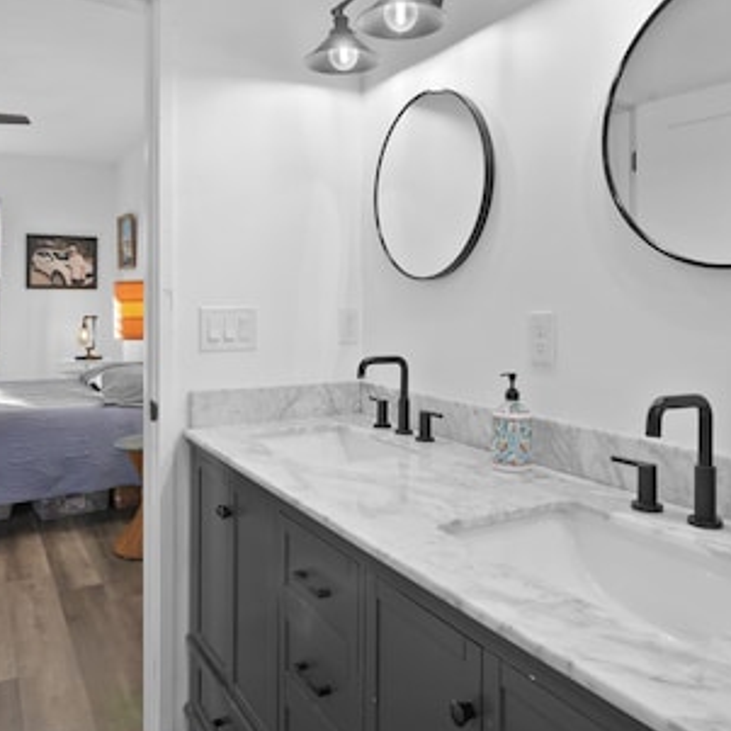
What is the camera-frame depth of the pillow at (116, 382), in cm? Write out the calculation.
Edge pixels: (80, 382), (144, 382)
Actual span across the line of sight ≈ 37.3 cm
Span in the image = 144 − 80 = 64 px
Focal length ≈ 710 px
Depth = focal length × actual span ÷ span in the image = 710 × 37.3 ÷ 64 = 413.8 cm
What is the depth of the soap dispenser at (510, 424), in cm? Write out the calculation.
Edge pixels: (514, 371), (511, 466)
Actual span across the line of sight ≈ 20.6 cm
Span in the image = √((514 − 511)² + (466 − 371)²) = 95 px
Depth = focal length × actual span ÷ span in the image = 710 × 20.6 ÷ 95 = 154.0 cm
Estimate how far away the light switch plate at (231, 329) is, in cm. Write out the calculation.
Edge pixels: (198, 329), (257, 329)
Actual span across the line of sight ≈ 17.1 cm
Span in the image = 257 − 198 = 59 px
Depth = focal length × actual span ÷ span in the image = 710 × 17.1 ÷ 59 = 205.8 cm
